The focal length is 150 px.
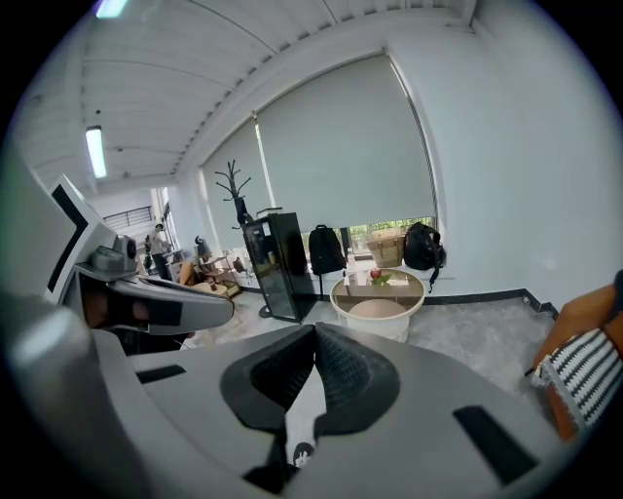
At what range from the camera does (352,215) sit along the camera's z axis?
4.890 feet

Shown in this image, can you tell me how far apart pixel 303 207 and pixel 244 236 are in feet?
2.453

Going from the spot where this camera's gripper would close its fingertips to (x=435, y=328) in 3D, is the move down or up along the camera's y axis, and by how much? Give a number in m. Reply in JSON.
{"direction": "down", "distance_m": 0.577}

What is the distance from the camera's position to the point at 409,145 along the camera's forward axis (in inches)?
41.47

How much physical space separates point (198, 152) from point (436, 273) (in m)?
4.091

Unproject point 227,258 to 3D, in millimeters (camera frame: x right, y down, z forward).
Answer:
(-1621, 149, 2504)

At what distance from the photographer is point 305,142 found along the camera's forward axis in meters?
1.472

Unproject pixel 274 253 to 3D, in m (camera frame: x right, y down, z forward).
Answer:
(-0.352, 0.028, 1.276)

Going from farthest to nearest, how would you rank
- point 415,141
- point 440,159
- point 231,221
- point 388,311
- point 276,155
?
point 231,221 > point 276,155 > point 415,141 > point 440,159 > point 388,311

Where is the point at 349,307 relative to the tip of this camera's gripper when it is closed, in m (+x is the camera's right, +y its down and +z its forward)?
(0.215, 0.286, 0.735)

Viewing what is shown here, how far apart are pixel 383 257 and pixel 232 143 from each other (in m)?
2.776

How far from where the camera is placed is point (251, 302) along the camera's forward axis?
2052mm

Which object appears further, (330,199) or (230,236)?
(230,236)

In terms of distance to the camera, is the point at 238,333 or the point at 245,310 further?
the point at 245,310

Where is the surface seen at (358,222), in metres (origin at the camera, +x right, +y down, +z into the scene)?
(0.450, -0.289, 1.482)

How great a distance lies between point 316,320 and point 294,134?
2103 mm

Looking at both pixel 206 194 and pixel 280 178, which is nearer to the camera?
pixel 280 178

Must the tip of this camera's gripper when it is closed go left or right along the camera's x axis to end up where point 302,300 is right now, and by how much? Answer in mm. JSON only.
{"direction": "left", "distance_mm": 126}

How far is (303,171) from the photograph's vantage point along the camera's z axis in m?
1.585

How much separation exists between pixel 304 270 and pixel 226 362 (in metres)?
1.536

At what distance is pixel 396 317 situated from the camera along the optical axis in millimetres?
640

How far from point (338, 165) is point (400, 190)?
669mm

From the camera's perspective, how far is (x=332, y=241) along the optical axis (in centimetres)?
155.2

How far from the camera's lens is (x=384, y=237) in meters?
1.319

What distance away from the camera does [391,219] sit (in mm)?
1328

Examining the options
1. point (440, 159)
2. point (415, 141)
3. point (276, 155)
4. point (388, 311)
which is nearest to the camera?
point (388, 311)

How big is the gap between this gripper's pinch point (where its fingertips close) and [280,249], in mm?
1190
